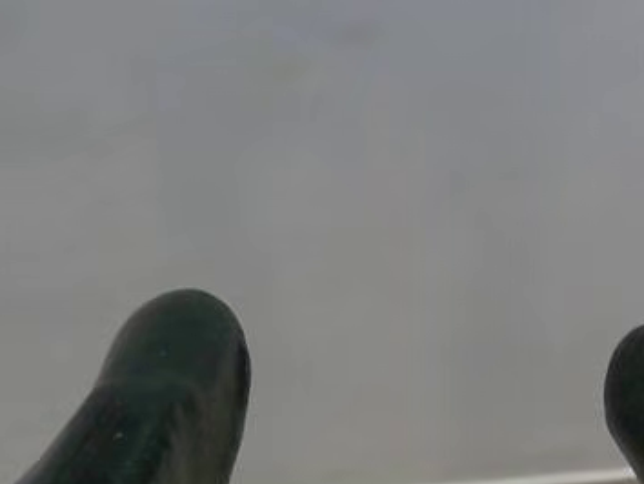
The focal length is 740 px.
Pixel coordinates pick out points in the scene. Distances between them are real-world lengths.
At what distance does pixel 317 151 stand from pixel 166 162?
15.2 cm

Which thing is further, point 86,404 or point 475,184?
point 475,184

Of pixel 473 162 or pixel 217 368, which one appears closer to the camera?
pixel 217 368

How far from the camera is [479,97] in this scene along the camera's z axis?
0.733 m

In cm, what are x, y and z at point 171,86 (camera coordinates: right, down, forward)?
(-14.4, -15.0, 75.8)

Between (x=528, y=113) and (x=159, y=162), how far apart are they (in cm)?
37.1

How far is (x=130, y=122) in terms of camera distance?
2.517 ft

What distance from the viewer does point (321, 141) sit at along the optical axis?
755mm

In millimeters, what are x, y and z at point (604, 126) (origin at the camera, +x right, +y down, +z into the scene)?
(284, -116, 734)

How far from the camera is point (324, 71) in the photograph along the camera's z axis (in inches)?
29.04

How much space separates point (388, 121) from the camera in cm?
74.4

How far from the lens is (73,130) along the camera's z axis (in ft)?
2.541

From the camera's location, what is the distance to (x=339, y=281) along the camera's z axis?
0.804 metres

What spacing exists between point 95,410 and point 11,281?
2.647 ft

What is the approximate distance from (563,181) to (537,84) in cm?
10.2

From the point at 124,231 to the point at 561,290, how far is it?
1.549 feet

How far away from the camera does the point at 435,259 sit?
0.791 meters

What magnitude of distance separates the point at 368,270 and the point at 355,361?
0.118 metres

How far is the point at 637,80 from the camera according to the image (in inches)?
28.35

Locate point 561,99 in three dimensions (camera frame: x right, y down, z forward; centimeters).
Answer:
(23.7, -14.1, 72.9)
